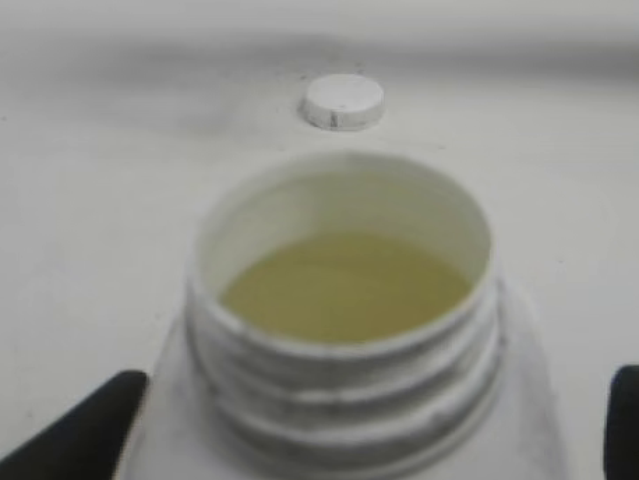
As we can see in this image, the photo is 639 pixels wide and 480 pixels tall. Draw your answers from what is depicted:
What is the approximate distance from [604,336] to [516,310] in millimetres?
29

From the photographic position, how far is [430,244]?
25.9cm

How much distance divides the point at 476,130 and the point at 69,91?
0.204 meters

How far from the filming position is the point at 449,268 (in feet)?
0.816

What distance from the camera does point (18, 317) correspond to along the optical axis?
9.25 inches

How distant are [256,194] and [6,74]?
0.173 m

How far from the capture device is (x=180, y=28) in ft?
1.359

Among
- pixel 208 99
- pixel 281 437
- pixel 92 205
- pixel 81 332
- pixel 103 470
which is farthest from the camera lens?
pixel 208 99

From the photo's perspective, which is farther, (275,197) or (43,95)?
(43,95)

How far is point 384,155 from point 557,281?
0.323 feet

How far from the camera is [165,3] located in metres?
0.443

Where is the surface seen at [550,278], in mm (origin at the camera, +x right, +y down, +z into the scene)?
(83, 14, 243)

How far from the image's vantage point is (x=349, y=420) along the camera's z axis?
0.194m

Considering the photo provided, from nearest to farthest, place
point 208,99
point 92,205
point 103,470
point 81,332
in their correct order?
point 103,470
point 81,332
point 92,205
point 208,99

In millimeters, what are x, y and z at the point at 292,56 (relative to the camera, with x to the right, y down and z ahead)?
(-15, -103, 384)

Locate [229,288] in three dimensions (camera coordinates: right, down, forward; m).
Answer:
(-0.031, 0.017, 0.242)

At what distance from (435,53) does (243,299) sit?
218 millimetres

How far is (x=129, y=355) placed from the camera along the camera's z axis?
0.726 feet

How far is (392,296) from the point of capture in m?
0.235

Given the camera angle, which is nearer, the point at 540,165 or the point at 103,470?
the point at 103,470

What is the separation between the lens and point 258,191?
28.6 centimetres

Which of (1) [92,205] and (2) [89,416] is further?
(1) [92,205]

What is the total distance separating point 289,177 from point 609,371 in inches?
5.81
